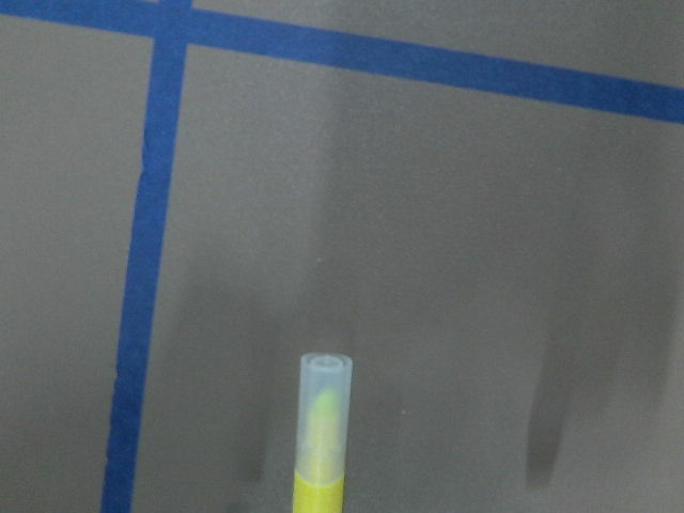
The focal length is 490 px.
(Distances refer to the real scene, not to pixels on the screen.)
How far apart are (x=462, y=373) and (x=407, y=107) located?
85 millimetres

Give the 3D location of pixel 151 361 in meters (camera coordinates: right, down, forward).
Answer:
(-0.061, 0.034, 0.158)

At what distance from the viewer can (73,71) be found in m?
0.149

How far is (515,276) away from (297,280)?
0.068 metres

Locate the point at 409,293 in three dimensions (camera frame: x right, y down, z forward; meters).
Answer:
(0.021, 0.012, 0.155)

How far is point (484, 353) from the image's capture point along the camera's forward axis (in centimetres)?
15.7

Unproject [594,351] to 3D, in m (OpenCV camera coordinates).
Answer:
(0.080, 0.031, 0.156)

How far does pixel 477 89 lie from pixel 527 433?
0.360 ft

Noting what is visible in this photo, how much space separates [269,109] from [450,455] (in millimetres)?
124

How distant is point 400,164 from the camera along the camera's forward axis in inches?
5.93

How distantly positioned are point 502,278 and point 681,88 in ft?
0.254

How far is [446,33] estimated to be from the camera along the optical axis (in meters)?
0.146

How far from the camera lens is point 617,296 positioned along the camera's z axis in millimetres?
154

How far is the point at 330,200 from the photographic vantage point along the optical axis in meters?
0.152

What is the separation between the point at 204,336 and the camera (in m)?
0.157

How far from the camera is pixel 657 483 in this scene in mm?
161

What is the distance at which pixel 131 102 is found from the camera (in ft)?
0.492

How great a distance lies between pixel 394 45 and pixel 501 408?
0.387ft
